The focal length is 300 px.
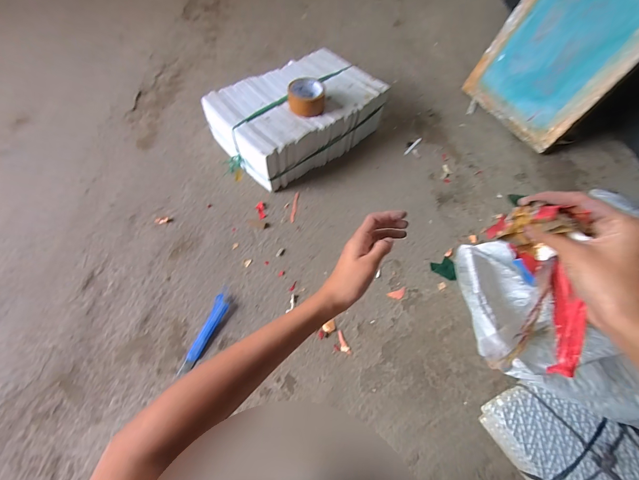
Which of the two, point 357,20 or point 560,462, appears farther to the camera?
point 357,20

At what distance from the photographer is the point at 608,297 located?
219 millimetres

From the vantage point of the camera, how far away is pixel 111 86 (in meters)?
0.982

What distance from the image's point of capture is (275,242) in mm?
720

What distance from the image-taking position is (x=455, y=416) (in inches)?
22.06

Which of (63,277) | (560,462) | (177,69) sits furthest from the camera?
(177,69)

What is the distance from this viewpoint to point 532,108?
2.916 feet

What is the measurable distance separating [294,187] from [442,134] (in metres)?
0.513

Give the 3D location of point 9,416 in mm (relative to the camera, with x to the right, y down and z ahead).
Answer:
(-531, 302, 520)

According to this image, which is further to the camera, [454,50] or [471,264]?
[454,50]

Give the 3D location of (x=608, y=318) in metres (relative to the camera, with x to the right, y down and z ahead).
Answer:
(0.216, 0.059, 0.221)

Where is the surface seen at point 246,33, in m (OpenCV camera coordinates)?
(-0.298, -0.839, 1.204)

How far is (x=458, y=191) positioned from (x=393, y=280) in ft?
1.114

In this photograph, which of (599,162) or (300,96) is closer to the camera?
(300,96)

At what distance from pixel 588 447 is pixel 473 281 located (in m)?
0.339

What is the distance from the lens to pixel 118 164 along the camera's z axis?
2.625 ft

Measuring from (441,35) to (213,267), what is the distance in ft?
4.371

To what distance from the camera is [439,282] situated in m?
0.689

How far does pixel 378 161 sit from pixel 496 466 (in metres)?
0.724

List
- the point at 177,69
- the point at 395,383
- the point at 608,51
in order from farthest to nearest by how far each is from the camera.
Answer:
the point at 177,69 → the point at 608,51 → the point at 395,383

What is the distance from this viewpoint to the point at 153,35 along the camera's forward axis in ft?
3.754

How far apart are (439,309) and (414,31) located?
1238mm

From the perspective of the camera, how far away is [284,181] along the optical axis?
791mm
